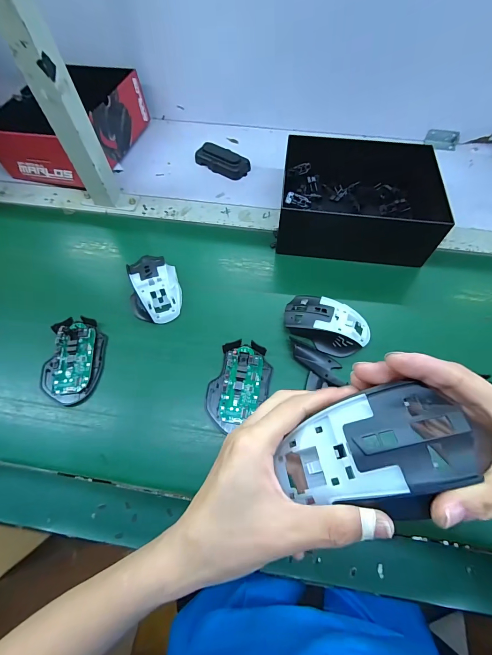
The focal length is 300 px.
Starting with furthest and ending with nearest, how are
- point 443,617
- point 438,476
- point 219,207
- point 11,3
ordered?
point 443,617, point 219,207, point 11,3, point 438,476

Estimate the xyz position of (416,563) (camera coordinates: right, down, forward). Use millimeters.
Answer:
(172, 238, 304)

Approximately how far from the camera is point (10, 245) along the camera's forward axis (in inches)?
20.15

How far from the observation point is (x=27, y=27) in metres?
0.319

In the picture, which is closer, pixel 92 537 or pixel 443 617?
pixel 92 537

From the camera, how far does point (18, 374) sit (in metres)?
0.392

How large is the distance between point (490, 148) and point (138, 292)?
750mm

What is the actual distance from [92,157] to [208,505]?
0.497 meters

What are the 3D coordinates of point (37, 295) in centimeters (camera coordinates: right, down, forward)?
(-37.9, -5.7, 54.9)

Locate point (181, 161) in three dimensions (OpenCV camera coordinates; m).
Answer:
(-0.127, -0.328, 0.595)

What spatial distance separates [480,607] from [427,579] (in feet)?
0.163

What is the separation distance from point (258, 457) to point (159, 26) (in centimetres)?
73.7

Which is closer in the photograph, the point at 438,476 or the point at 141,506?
the point at 438,476

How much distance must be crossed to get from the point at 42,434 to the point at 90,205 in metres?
0.392

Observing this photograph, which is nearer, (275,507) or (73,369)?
(275,507)

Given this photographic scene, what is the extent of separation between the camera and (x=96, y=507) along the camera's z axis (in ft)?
1.074

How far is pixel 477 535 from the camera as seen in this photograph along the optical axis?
0.309m

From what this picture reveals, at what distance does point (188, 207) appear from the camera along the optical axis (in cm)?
53.2

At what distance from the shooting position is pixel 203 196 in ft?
1.798

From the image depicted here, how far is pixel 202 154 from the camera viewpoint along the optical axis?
0.580m

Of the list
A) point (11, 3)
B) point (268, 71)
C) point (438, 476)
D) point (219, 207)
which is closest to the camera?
point (438, 476)

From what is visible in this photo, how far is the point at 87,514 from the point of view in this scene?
32.3 centimetres

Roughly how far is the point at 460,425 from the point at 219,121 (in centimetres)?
74.6
